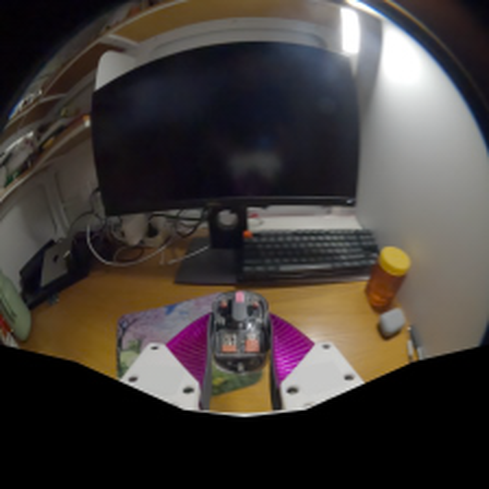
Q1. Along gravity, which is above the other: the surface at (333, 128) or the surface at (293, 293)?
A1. the surface at (333, 128)

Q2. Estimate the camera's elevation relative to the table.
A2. 321 mm

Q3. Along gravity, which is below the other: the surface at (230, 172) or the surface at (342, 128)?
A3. the surface at (230, 172)

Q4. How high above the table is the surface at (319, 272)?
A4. 36 mm

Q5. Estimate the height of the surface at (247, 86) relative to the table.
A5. 401 mm

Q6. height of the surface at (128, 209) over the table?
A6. 195 mm

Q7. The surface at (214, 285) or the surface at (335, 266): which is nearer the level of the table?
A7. the surface at (214, 285)

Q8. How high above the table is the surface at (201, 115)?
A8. 354 mm

